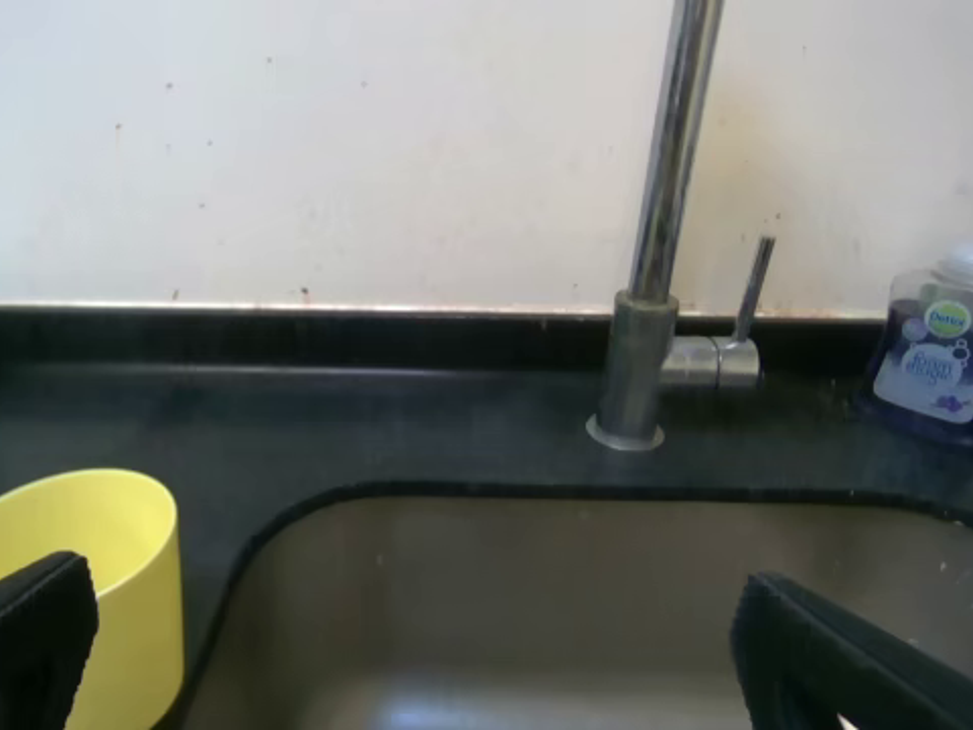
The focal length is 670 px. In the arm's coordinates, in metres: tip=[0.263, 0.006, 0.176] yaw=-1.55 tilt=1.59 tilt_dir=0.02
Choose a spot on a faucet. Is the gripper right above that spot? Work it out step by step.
Faucet: pixel (665, 224)
Going straight down, the gripper lands: below the image
Gap right in the image: about 0.134 m
Gap up in the image: about 0.301 m
Image right, in the arm's axes = (cos(yaw), sin(yaw)) = (cos(-1.55), sin(-1.55)) = (0.021, -1.000)
Image up, in the arm's axes = (-sin(yaw), cos(yaw)) = (1.000, 0.021)
Move = gap right * image right + gap up * image up = 0.134 * (0.021, -1.000) + 0.301 * (1.000, 0.021) = (0.304, -0.128) m
New position = tip + move = (0.263, 0.006) + (0.304, -0.128) = (0.567, -0.122) m
Length of the move = sqrt(0.304^2 + (-0.128)^2) = 0.330 m
Lined up (within 0.02 m)? 0.330 >= 0.02, so no
